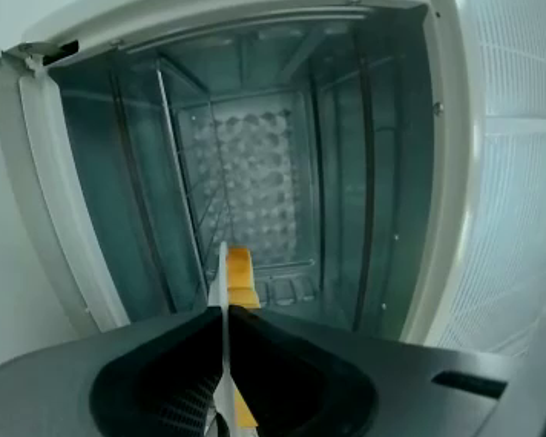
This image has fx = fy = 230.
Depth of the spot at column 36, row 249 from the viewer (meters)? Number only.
0.097
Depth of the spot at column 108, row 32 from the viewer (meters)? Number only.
0.077
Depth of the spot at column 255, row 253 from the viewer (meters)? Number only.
0.406
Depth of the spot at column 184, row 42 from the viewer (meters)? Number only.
0.112
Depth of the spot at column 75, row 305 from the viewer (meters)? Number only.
0.122
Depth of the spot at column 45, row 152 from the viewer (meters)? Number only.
0.085
